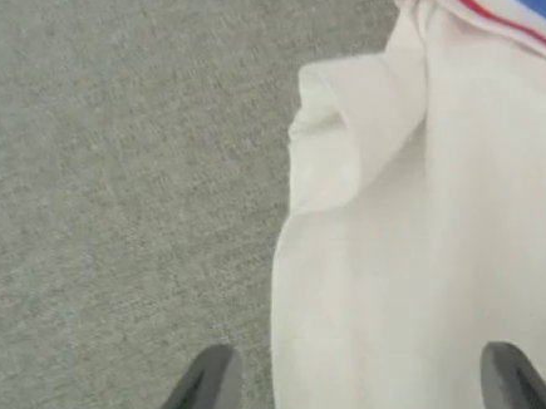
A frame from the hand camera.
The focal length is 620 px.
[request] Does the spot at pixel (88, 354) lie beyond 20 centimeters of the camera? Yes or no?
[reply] no
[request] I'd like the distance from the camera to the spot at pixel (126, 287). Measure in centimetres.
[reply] about 14.8 centimeters
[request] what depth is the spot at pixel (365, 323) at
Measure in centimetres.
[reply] about 12.6 centimeters
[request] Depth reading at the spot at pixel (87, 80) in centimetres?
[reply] about 18.7 centimeters
